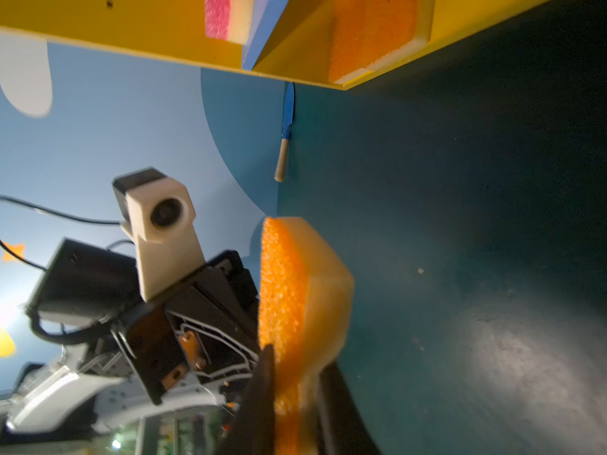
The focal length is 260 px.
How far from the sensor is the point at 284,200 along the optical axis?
630 millimetres

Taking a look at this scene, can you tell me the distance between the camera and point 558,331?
14.9 centimetres

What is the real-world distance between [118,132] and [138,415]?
546mm

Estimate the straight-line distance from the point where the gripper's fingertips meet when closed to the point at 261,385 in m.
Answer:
0.030

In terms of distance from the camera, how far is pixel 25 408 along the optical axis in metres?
0.313

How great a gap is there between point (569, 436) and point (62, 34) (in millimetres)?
461

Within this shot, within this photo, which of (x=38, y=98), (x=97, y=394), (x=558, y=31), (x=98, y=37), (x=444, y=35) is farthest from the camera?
(x=38, y=98)

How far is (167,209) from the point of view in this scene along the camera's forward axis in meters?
0.157

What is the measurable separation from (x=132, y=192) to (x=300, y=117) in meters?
0.433

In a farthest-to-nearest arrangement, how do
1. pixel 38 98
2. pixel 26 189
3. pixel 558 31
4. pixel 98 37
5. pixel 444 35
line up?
pixel 26 189
pixel 38 98
pixel 98 37
pixel 444 35
pixel 558 31

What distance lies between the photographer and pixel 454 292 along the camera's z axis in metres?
0.206

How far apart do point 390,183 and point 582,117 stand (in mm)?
145

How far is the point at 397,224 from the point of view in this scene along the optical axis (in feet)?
0.859

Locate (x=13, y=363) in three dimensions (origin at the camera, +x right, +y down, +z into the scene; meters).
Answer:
(-0.761, 0.334, 0.659)

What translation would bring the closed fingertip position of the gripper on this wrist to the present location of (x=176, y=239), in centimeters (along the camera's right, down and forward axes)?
(-8.3, -3.6, 7.8)

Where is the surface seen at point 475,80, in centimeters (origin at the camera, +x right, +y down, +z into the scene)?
(12.1, -9.8, 18.1)

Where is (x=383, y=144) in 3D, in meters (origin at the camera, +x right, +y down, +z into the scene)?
(0.086, -0.085, 0.275)

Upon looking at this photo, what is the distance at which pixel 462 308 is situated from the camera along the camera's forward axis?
0.201 m

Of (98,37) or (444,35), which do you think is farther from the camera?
(98,37)

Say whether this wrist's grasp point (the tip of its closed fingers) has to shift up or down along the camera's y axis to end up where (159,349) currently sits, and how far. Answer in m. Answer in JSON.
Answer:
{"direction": "down", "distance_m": 0.032}

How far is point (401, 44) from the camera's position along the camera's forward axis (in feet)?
0.664

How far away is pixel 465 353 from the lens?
201mm

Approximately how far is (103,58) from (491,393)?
800 millimetres

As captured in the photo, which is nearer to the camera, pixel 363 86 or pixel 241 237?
pixel 363 86

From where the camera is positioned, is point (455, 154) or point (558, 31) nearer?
point (558, 31)

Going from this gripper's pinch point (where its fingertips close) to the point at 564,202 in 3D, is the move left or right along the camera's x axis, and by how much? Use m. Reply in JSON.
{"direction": "right", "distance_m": 0.144}

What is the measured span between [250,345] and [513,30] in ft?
0.780
